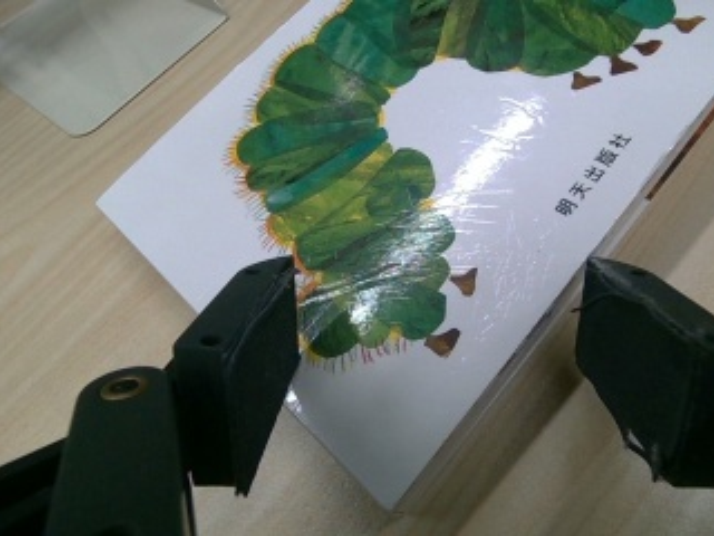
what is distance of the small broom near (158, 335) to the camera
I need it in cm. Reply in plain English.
No small broom in view, so I can't say.

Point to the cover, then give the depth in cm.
(418, 168), 13.0 cm

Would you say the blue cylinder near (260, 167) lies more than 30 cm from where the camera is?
This photo doesn't show any blue cylinder.

